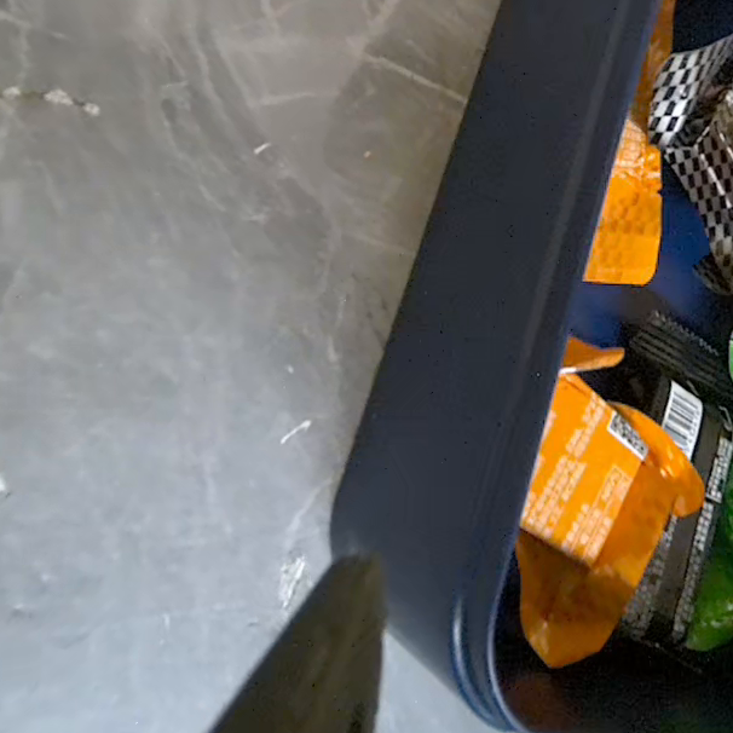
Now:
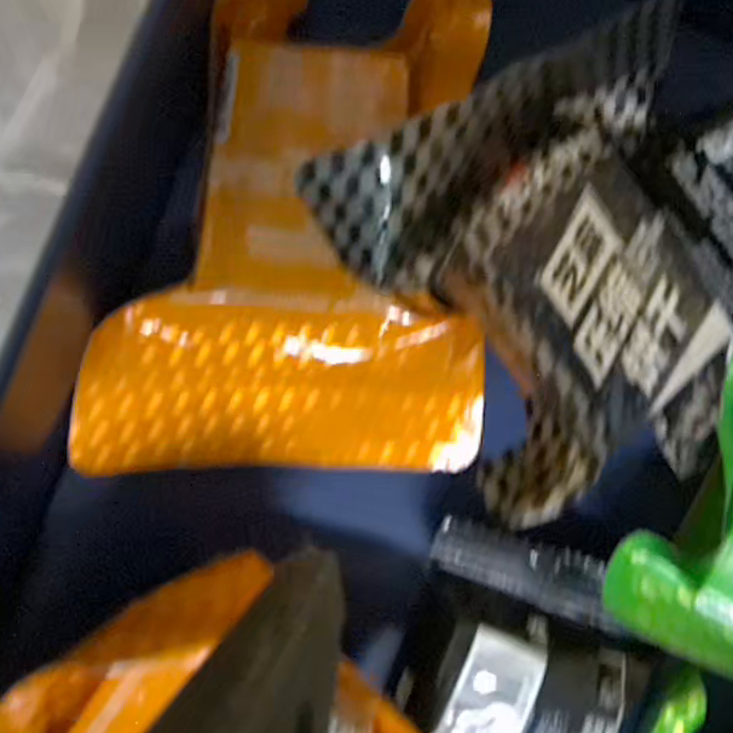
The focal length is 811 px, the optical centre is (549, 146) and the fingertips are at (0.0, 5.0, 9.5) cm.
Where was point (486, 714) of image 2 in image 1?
[680, 430]
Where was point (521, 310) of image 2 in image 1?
out of view
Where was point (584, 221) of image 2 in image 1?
out of view
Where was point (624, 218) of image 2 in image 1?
out of view
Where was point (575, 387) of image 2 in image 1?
out of view
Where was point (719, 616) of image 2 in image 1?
out of view
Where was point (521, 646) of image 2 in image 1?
[690, 392]
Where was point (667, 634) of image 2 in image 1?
out of view
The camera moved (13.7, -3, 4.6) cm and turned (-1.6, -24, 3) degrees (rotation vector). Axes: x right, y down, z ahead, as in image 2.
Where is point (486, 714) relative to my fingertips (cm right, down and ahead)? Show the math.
Match in image 1: (680, 430)
Lens distortion: small
With the camera's turn undone = (680, 430) rotated by (1.6, 24, -3) degrees = (1094, 435)
Shift in x = 1094 - 486 = 608 px
Pixels from centre = 1094 - 549 = 545 px
Depth = (focal length * move right - pixels from centre * move ahead) / shift = (811 * 13.7 - 545 * 4.6) / 608 = (11110.7 - 2507) / 608 = 8603.7 / 608 = 14.2 cm
Right of the camera ≈ -1.1 cm
Down from the camera ≈ 9.4 cm
Offset = (right, down, depth) - fingertips = (-1.1, 9.4, 14.2) - (0.0, 5.0, 9.5) = (-1.1, 4.4, 4.7) cm
Between the fingers? no
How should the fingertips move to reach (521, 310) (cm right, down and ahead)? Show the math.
Match in image 1: out of view, so can't triangulate
Depth by eye ≈ 12.9 cm
Right of the camera ≈ -0.4 cm
Down from the camera ≈ 2.4 cm
Offset = (right, down, depth) - fingertips = (-0.4, 2.4, 12.9) - (0.0, 5.0, 9.5) = (-0.4, -2.6, 3.4) cm
Between the fingers? no
